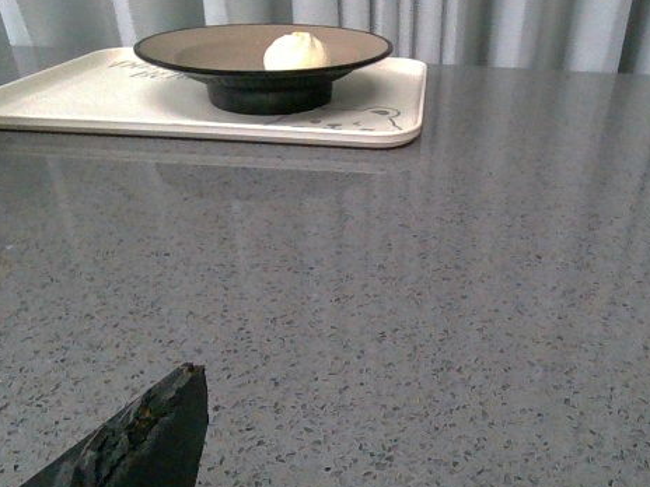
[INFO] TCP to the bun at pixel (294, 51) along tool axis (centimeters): 42
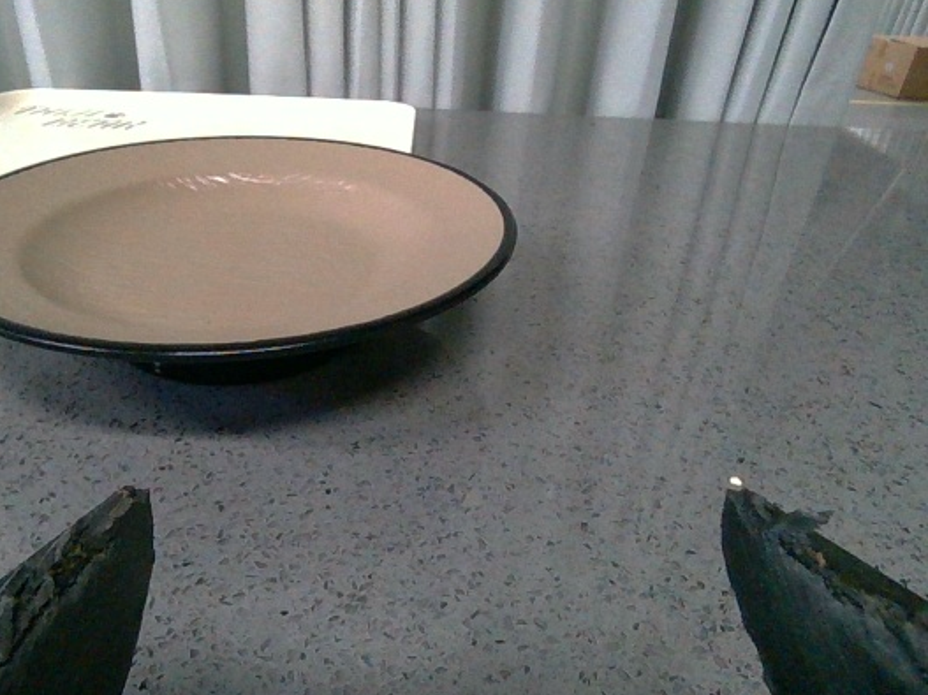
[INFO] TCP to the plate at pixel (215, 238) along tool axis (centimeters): 23
